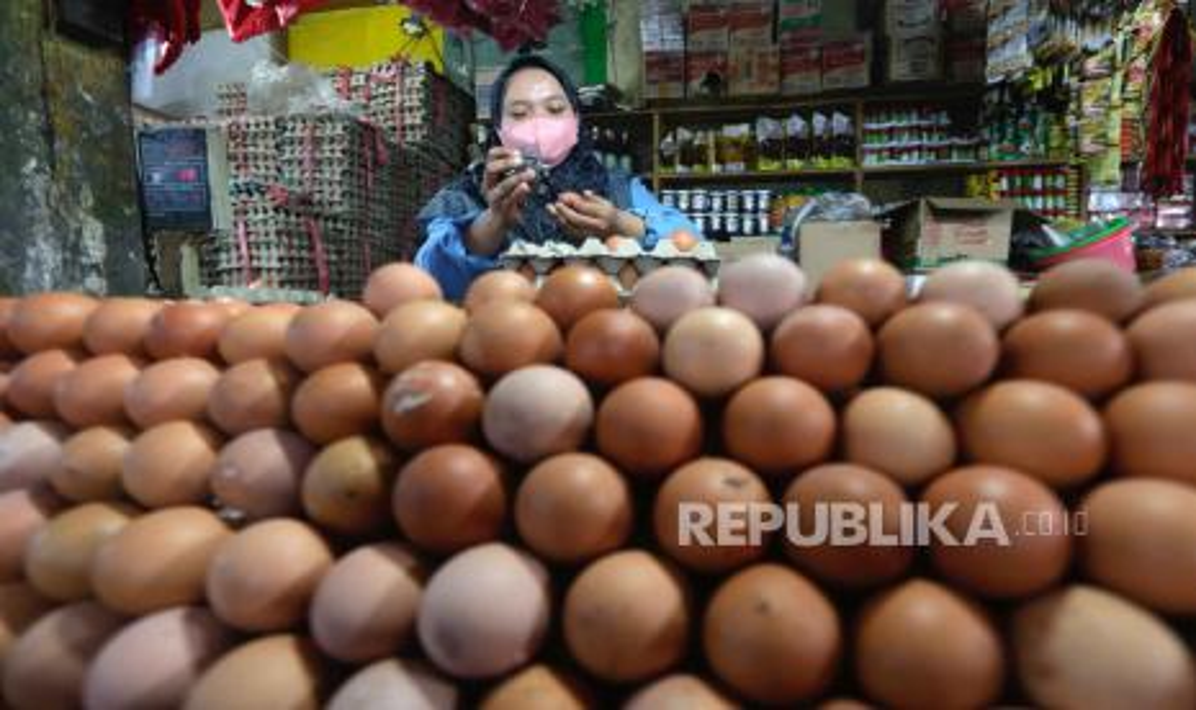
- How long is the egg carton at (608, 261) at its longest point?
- ~0.29 m
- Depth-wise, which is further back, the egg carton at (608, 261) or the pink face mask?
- the pink face mask
